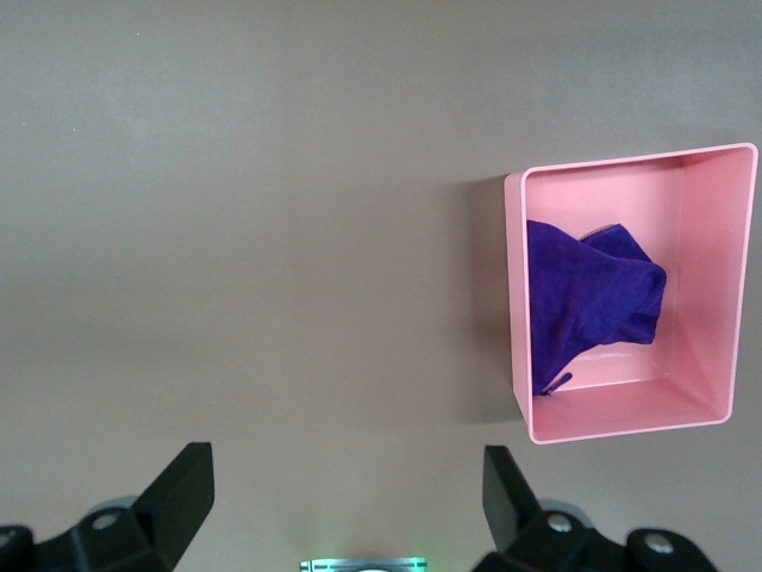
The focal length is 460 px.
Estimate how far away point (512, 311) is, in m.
0.594
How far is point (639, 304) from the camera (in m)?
0.585
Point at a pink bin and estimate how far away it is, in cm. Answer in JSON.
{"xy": [684, 201], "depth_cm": 57.5}
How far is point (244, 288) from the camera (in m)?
0.590
